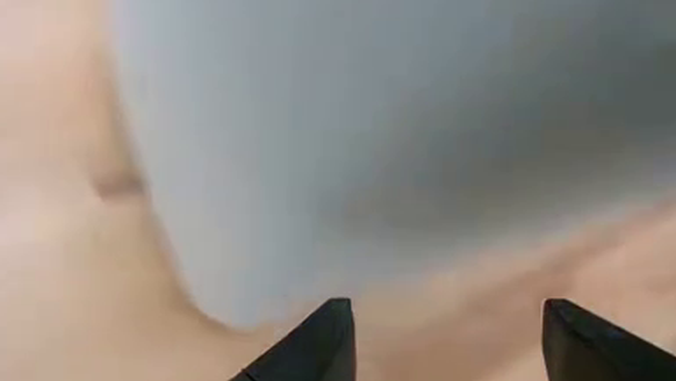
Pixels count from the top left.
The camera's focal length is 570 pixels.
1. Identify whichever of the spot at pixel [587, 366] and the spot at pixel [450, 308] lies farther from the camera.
the spot at pixel [450, 308]
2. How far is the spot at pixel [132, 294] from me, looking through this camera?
approximately 284 millimeters
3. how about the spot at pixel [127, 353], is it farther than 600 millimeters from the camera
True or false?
false
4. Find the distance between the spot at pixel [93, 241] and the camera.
approximately 285 millimeters
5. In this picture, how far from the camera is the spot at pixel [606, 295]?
approximately 401 millimeters
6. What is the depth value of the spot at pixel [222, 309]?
approximately 286 millimeters
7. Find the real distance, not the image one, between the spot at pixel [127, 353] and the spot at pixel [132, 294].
approximately 28 millimeters
